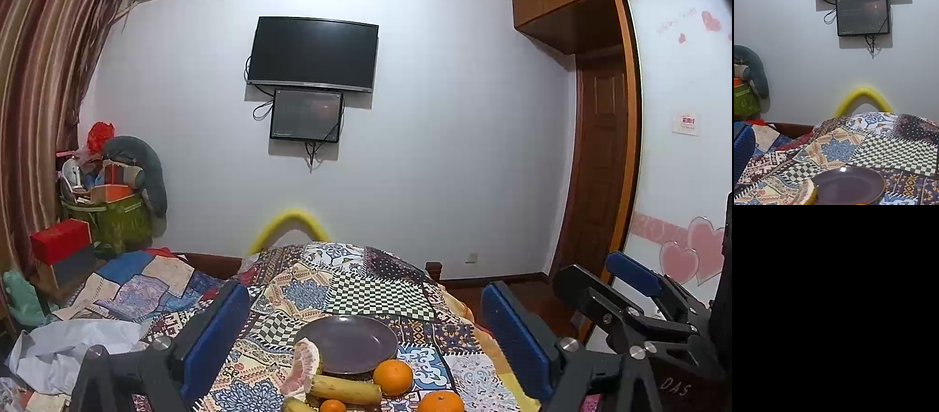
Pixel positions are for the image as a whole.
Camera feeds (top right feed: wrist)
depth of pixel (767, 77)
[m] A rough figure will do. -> Maybe 1.97 meters.
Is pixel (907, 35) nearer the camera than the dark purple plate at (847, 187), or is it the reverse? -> Looks like the dark purple plate at (847, 187).
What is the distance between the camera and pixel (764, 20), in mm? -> It's 1826 millimeters away.
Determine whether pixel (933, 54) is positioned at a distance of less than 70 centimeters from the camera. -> No
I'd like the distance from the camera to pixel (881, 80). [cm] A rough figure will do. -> 167 centimeters from the camera.
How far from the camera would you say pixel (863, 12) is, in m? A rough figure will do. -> It's about 1.48 meters away.
